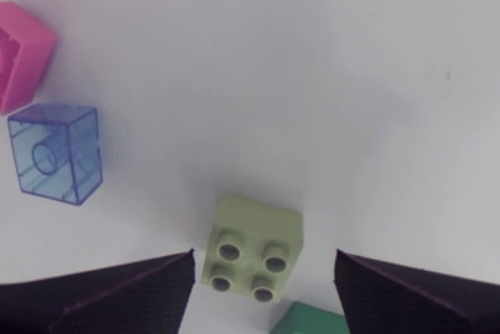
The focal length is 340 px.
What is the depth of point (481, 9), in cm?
8.6
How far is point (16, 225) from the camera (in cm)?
14.6
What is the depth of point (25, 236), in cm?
14.9
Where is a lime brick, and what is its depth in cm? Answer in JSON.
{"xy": [252, 249], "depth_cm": 11.1}
